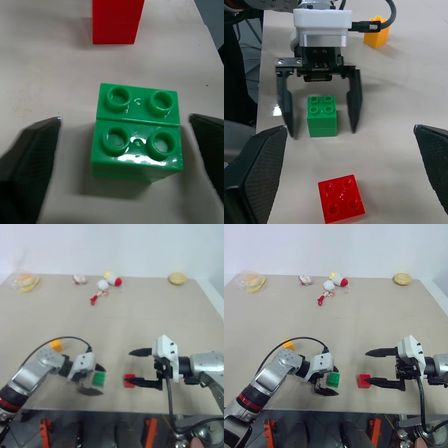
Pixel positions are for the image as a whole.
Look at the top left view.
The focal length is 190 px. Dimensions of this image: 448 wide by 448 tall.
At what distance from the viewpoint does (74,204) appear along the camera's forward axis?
85 mm

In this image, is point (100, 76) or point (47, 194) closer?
point (47, 194)

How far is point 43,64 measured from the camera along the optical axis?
12.2cm

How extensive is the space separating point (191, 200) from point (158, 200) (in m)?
0.02

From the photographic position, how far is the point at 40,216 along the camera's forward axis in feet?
0.26

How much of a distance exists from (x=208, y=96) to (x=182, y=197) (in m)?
0.07

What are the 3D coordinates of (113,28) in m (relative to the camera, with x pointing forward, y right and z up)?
(0.121, 0.001, 0.056)

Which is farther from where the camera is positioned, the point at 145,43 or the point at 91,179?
the point at 145,43

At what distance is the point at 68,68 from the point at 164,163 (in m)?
0.09

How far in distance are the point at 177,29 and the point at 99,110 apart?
0.12 meters

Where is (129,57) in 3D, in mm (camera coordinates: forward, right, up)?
(132, 12, 39)

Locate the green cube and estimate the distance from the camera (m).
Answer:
[138,135], 0.076 m

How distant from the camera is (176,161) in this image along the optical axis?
71 mm

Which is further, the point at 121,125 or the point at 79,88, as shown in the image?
the point at 79,88

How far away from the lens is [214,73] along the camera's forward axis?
0.13m

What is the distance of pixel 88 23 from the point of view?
0.14 meters

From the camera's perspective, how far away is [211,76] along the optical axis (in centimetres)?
13.1

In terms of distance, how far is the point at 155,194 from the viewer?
9.1cm
